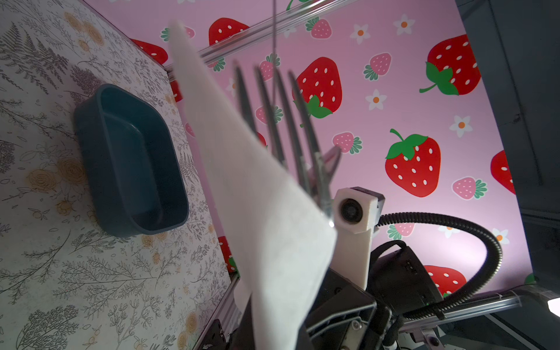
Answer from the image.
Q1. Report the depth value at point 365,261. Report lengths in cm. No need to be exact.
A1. ~17 cm

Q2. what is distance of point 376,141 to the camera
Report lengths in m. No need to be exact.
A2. ~0.64 m

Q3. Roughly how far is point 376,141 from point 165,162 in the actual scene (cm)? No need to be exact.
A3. ~61 cm

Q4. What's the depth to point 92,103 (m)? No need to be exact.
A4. ~0.29 m

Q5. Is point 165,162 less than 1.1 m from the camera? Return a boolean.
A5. True

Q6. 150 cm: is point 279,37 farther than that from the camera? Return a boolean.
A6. False

